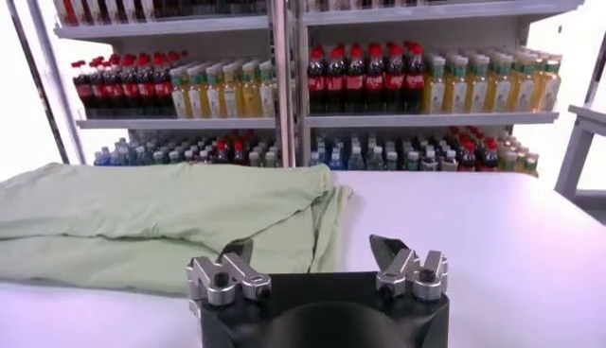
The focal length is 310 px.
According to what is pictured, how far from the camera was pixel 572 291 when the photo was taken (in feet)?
0.845

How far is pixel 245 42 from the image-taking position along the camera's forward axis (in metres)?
1.432

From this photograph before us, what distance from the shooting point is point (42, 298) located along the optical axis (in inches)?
10.77

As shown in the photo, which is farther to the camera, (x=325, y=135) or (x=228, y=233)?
(x=325, y=135)

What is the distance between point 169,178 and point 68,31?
3.744 ft

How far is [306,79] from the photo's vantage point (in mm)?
1168

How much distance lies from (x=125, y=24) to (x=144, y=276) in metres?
1.212

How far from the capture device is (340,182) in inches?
18.36

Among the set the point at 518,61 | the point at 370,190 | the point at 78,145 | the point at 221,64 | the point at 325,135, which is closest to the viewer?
the point at 370,190

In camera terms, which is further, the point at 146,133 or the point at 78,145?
the point at 78,145

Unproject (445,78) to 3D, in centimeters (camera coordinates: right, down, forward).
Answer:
(48.7, -34.7, 110.0)

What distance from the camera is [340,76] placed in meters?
1.139

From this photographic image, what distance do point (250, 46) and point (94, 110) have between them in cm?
72.3

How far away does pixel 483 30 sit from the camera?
130.7 cm

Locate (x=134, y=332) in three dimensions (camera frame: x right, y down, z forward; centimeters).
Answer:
(-13.1, 11.8, 23.7)

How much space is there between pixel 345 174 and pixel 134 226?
0.296 metres

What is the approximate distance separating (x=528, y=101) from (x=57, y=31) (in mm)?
1779

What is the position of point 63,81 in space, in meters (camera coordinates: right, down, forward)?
(-1.524, -0.601, 1.953)

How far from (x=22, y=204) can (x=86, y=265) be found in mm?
232

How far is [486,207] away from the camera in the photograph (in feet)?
1.258

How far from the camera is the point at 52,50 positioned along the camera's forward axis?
1882 mm

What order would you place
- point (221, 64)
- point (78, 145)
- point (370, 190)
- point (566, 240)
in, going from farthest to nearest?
1. point (78, 145)
2. point (221, 64)
3. point (370, 190)
4. point (566, 240)

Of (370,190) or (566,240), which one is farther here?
(370,190)
